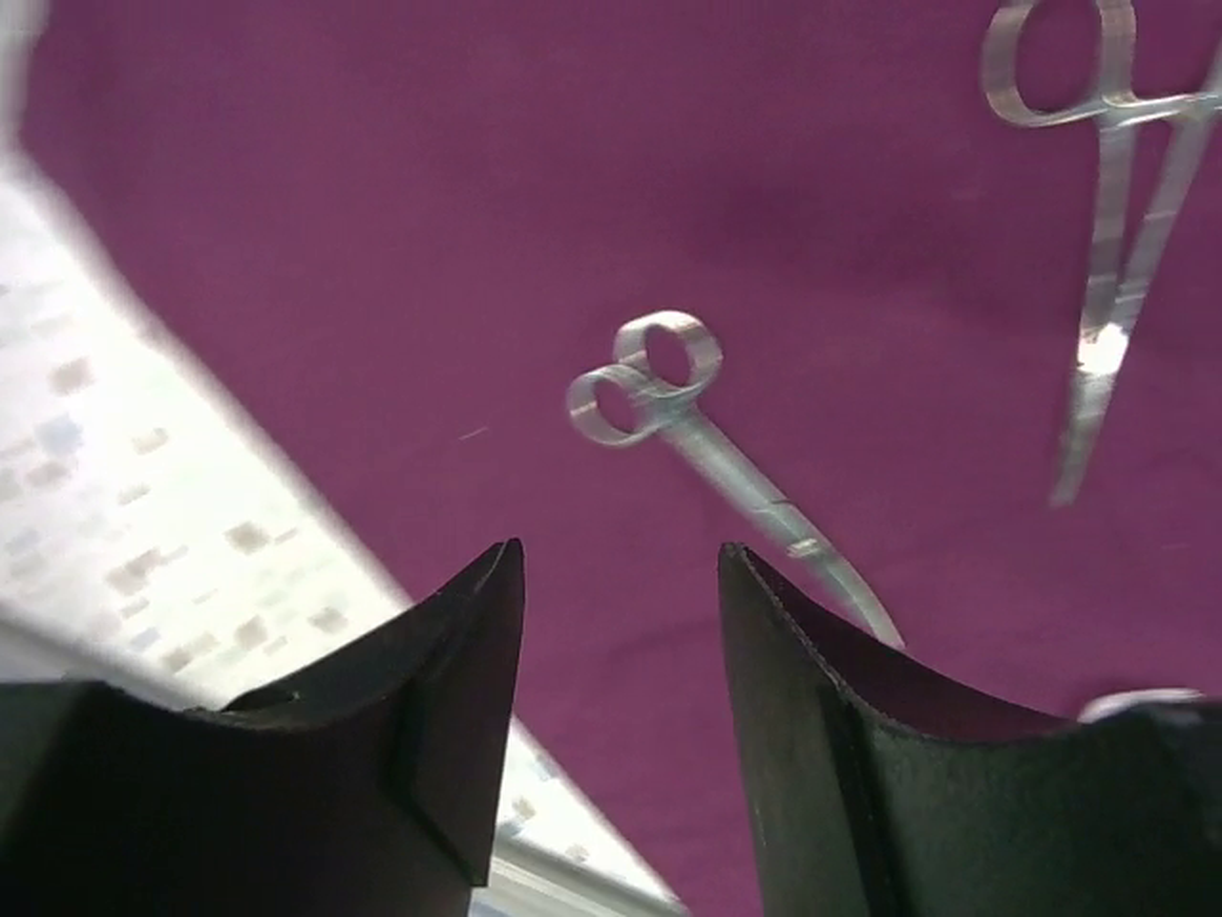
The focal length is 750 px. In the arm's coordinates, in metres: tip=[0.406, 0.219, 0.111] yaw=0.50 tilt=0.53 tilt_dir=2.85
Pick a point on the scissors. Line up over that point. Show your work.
Scissors: at (663, 405)
Going straight down, the gripper lands at: (742, 390)
Offset right in the picture ≈ -0.025 m
Offset up in the picture ≈ -0.009 m
Picture right, in the arm's axes = (cos(yaw), sin(yaw)) = (cos(0.50), sin(0.50)) = (0.878, 0.479)
Picture up, in the arm's axes = (-sin(yaw), cos(yaw)) = (-0.479, 0.878)
Move = offset right × picture right + offset up × picture up = -0.025 × (0.878, 0.479) + (-0.009) × (-0.479, 0.878) = (-0.018, -0.020) m
New position = tip + move = (0.406, 0.219) + (-0.018, -0.020) = (0.388, 0.199) m
Length of the move = √((-0.018)² + (-0.020)²) = 0.027 m
Already lined up (within 0.02 m)? 0.027 ≥ 0.02, so no
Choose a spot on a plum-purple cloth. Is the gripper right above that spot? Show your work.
Plum-purple cloth: at (401, 214)
Going straight down, the gripper lands at: (742, 390)
Offset right in the picture ≈ -0.113 m
Offset up in the picture ≈ 0.043 m
Picture right, in the arm's axes = (cos(yaw), sin(yaw)) = (cos(0.50), sin(0.50)) = (0.878, 0.479)
Picture up, in the arm's axes = (-sin(yaw), cos(yaw)) = (-0.479, 0.878)
Move = offset right × picture right + offset up × picture up = -0.113 × (0.878, 0.479) + 0.043 × (-0.479, 0.878) = (-0.120, -0.016) m
New position = tip + move = (0.406, 0.219) + (-0.120, -0.016) = (0.286, 0.203) m
Length of the move = √((-0.120)² + (-0.016)²) = 0.121 m
Lined up (within 0.02 m)? 0.121 ≥ 0.02, so no
